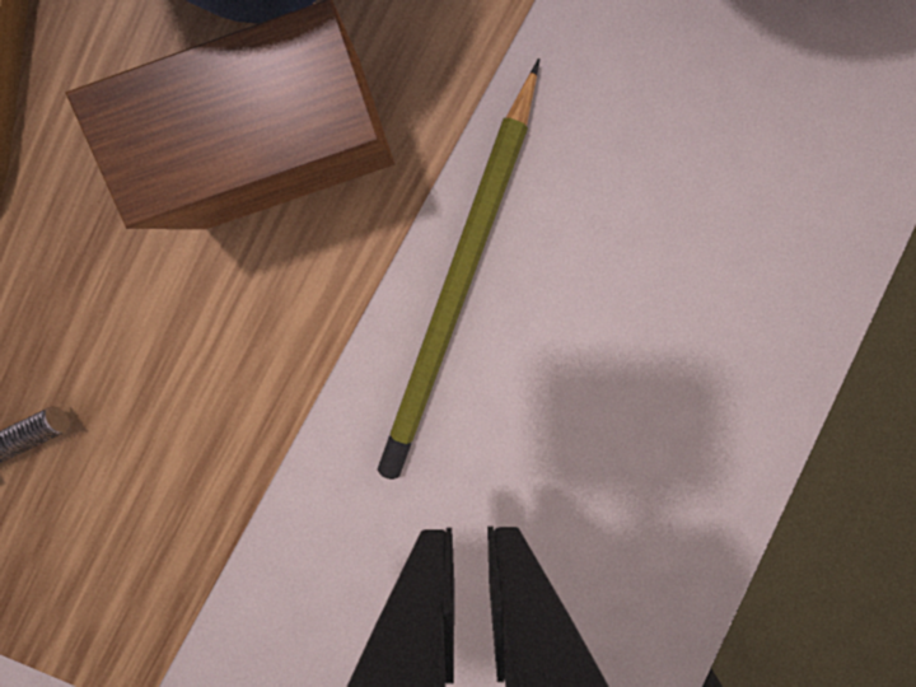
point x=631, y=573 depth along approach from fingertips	0.08 metres
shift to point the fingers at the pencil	0.00 metres to the left / 0.06 metres up
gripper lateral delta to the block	0.06 metres to the left
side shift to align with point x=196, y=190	0.07 metres to the left
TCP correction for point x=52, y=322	0.14 metres to the left / 0.04 metres up
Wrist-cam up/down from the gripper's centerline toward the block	up
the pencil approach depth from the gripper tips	0.07 metres
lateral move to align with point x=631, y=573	0.06 metres to the right
